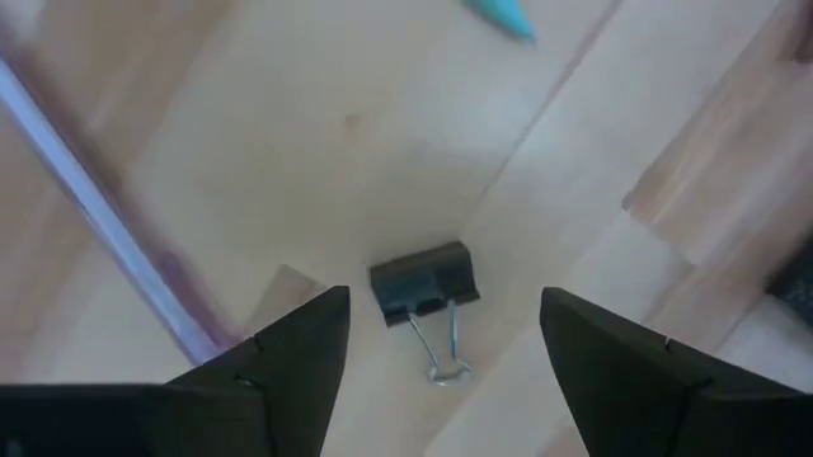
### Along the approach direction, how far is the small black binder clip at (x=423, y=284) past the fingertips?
2.5 cm

